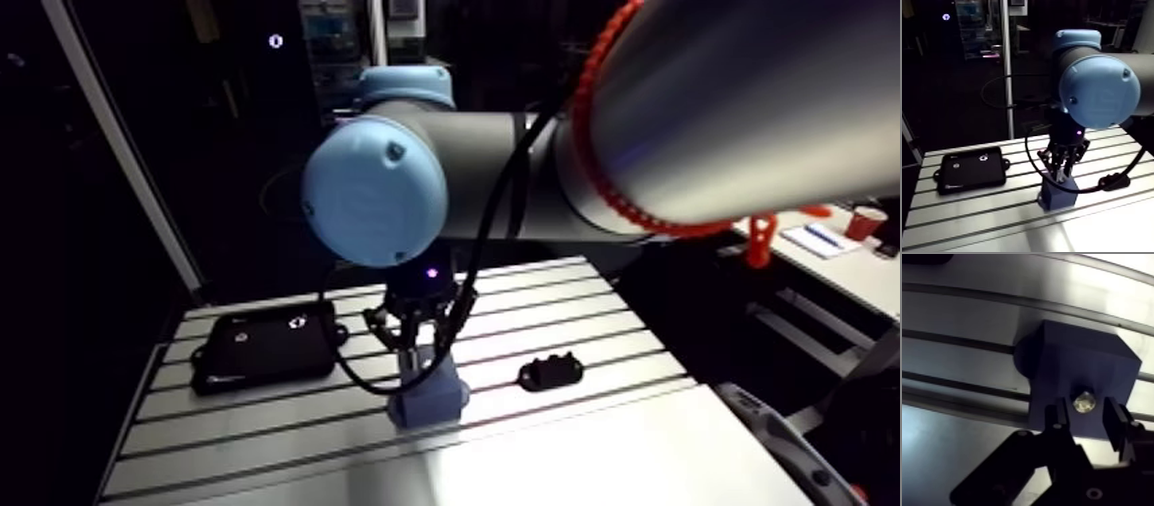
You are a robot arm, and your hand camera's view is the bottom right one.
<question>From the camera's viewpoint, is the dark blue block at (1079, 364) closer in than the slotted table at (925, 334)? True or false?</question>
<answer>true</answer>
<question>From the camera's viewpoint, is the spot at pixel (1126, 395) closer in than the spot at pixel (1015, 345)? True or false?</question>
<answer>true</answer>
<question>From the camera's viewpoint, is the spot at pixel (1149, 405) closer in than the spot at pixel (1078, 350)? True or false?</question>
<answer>false</answer>
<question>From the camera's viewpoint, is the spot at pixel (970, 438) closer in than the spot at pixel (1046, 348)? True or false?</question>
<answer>false</answer>
